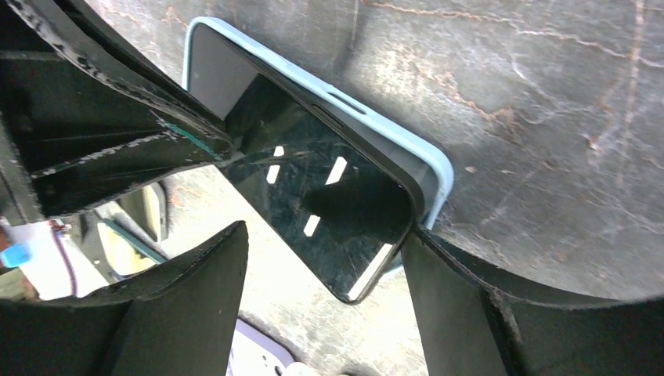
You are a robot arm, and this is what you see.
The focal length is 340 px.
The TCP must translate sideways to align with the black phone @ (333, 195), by 0.3 cm right.
